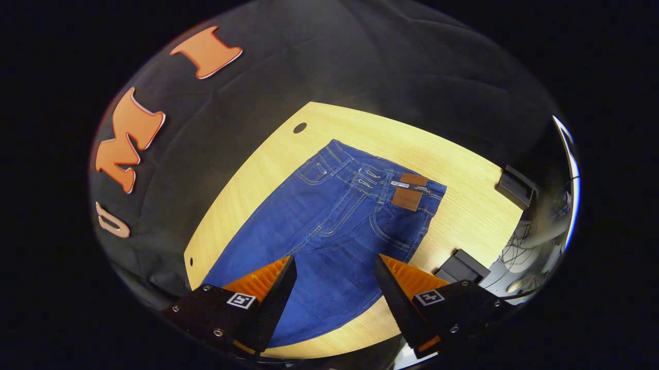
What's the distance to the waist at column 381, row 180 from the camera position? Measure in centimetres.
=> 25 cm
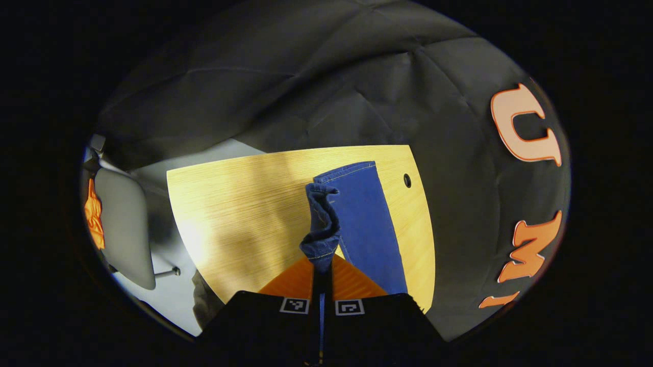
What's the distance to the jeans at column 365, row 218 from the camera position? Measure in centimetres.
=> 39 cm
